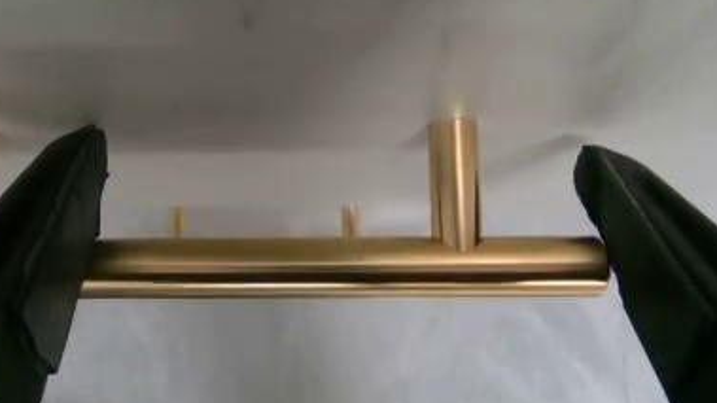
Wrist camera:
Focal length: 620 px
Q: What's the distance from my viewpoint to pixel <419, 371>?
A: ~522 millimeters.
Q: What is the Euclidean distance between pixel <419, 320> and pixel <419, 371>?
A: ~41 millimeters.
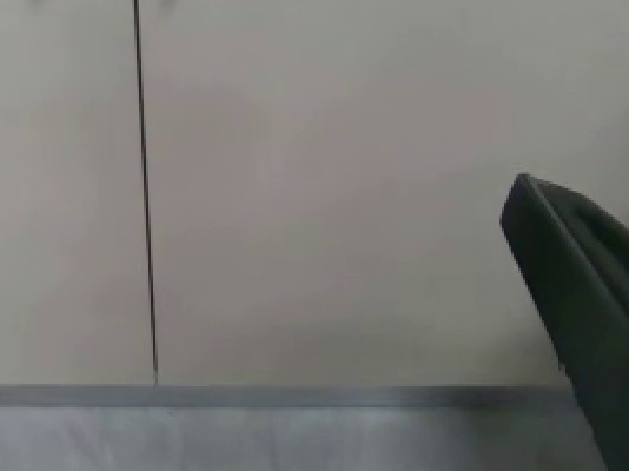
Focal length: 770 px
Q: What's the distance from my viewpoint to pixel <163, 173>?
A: ~515 millimeters.
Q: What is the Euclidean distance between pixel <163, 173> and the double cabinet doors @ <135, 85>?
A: ~69 millimeters.
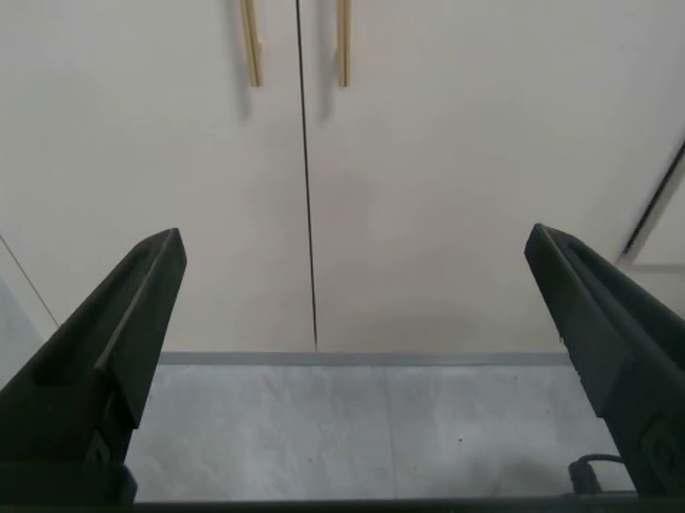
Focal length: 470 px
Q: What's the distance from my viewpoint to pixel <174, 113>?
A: ~436 millimeters.
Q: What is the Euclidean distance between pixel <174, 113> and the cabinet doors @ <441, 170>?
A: ~269 millimeters.
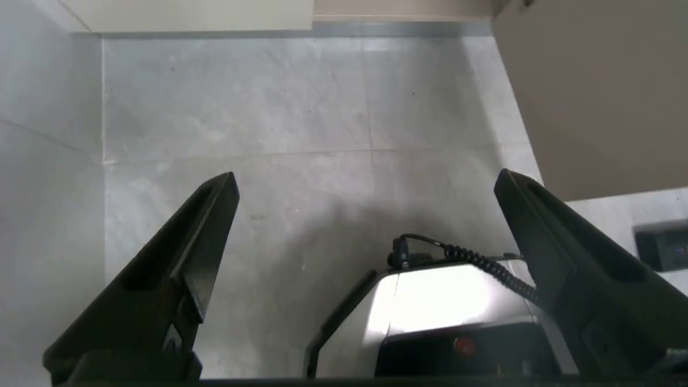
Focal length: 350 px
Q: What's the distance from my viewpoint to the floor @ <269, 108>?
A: ~754 millimeters.
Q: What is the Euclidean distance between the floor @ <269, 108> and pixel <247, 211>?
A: ~225 millimeters.
